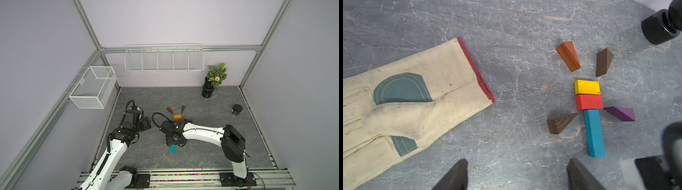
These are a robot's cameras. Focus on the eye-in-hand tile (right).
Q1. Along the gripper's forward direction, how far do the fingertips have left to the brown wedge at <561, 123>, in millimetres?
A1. 148 millimetres.

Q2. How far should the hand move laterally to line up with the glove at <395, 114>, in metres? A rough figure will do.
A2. Left by 0.17 metres.

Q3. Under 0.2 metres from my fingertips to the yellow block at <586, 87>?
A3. No.

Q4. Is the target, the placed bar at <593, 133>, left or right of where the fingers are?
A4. Right.

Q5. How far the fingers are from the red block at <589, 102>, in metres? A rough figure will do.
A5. 0.28 metres.

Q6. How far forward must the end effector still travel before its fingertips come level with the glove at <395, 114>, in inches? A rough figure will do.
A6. 4 inches.

